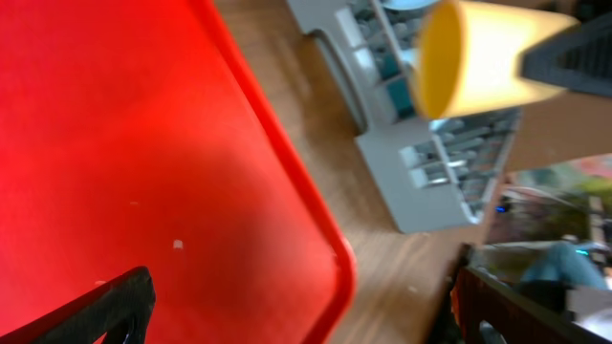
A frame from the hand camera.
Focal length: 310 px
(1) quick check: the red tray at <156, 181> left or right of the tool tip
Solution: Left
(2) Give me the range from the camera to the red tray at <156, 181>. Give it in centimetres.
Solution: Roughly 24.6 cm
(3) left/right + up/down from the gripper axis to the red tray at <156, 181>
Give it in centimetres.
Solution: Left 11.9 cm / down 4.2 cm
